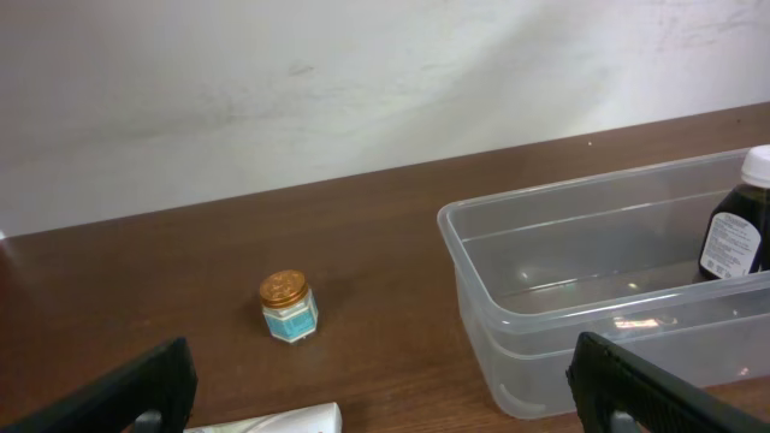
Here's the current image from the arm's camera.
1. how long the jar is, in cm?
~5.8 cm
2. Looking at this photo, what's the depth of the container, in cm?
~33.7 cm
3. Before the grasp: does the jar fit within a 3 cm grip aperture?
no
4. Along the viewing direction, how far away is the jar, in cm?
~31.4 cm
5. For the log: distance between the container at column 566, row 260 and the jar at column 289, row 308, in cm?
~23.8 cm
